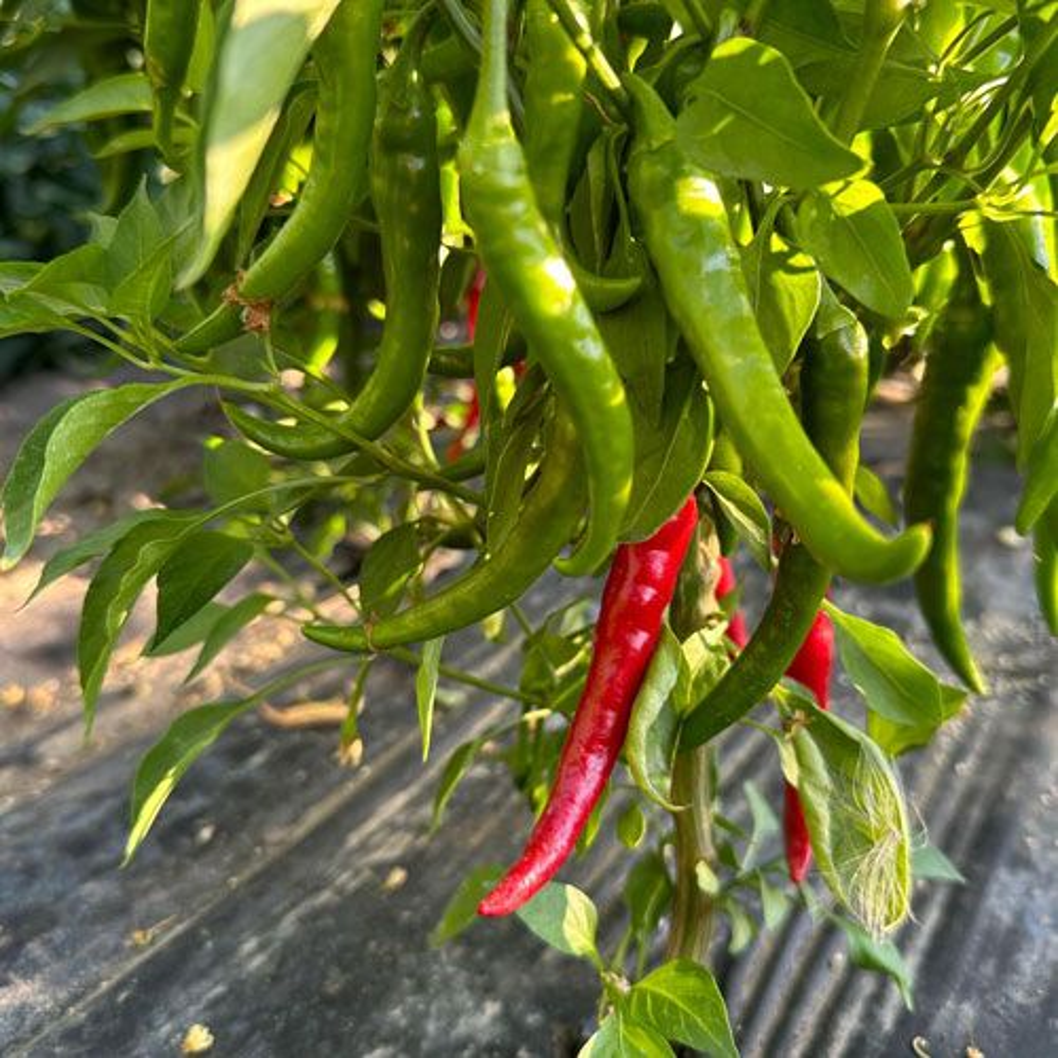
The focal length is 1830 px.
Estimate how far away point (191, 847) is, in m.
0.782
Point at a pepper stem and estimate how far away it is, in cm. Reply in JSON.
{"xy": [692, 767], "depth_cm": 58.9}
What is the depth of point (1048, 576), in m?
0.556
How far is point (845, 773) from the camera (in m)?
0.541
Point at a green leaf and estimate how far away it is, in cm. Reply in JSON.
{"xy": [853, 815], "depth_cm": 53.3}
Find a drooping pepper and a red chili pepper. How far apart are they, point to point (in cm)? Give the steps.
Drooping pepper: at (743, 352), depth ≈ 39.7 cm
Red chili pepper: at (602, 705), depth ≈ 52.2 cm
Offset across the image ≈ 9.3 cm
Depth offset = 52.2 − 39.7 = 12.5 cm
Distance = √(offset across the image² + depth offset²) = √(9.3² + 12.5²) = 15.6 cm
